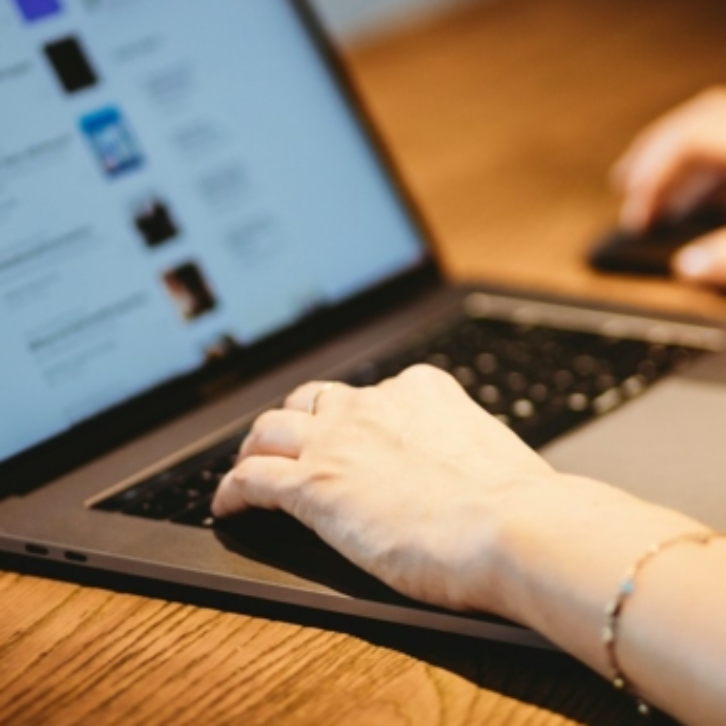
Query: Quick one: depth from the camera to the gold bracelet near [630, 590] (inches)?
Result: Approximately 29.4 in
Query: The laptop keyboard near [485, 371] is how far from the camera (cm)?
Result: Approximately 95.6 cm
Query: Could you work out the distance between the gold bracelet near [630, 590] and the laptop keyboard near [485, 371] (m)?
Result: Approximately 0.220 m
